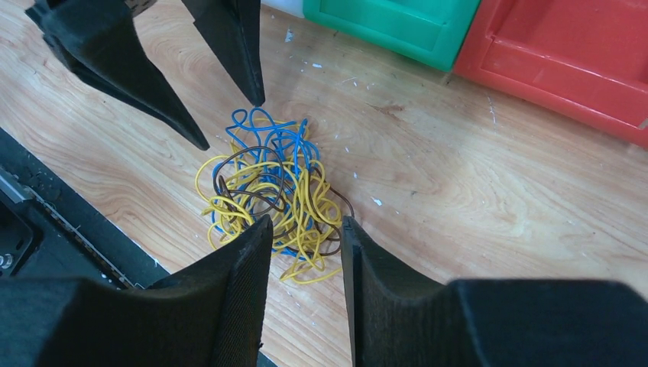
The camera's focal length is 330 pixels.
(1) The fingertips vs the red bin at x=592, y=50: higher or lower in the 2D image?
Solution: The fingertips are lower in the 2D image.
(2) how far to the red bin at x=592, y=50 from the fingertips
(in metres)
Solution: It measures 0.227m.
